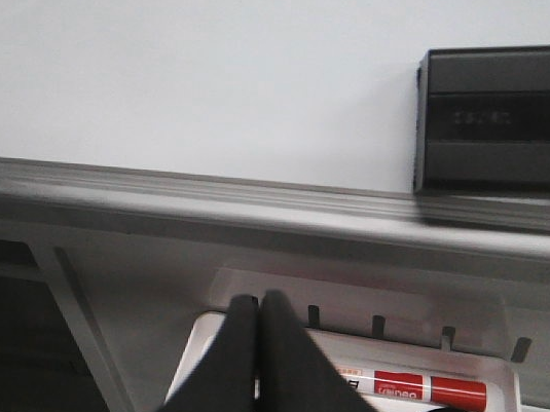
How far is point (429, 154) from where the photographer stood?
0.573 ft

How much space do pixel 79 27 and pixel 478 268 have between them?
7.91 inches

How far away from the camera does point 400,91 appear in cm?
19.5

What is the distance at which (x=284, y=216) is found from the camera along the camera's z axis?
20.5 cm

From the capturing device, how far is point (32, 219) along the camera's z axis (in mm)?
256

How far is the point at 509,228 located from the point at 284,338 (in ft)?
0.401

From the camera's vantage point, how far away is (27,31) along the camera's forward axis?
0.777 ft

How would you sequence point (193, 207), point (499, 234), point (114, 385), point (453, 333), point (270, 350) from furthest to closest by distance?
point (114, 385), point (453, 333), point (193, 207), point (499, 234), point (270, 350)

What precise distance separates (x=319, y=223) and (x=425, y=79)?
66 millimetres

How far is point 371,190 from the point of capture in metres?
0.197

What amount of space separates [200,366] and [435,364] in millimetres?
253

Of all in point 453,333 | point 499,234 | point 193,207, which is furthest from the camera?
point 453,333

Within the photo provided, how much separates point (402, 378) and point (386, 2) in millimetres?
209

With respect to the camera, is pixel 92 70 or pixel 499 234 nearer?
pixel 499 234

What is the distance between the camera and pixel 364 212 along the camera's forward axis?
197mm

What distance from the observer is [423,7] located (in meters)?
0.192

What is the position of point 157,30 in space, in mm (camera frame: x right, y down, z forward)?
(-52, -78, 220)

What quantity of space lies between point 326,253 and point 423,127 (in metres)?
0.067

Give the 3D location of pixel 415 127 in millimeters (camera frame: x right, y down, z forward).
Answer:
(54, -30, 193)

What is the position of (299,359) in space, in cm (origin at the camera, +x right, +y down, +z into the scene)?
(0.4, 2.5, 8.4)

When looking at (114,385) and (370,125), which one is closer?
(370,125)

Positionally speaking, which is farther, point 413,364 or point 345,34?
point 413,364

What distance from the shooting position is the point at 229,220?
0.210m
